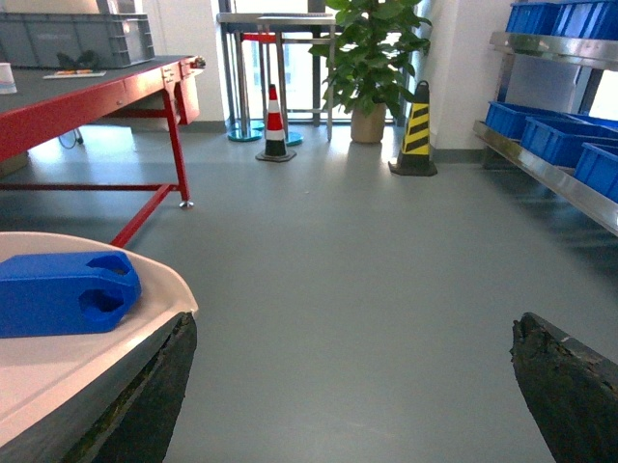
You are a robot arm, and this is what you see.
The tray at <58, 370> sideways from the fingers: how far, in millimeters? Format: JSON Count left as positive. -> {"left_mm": 167}
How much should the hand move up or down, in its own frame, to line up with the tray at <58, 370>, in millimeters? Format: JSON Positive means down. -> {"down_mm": 116}
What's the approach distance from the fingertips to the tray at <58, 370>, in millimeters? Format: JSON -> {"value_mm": 83}
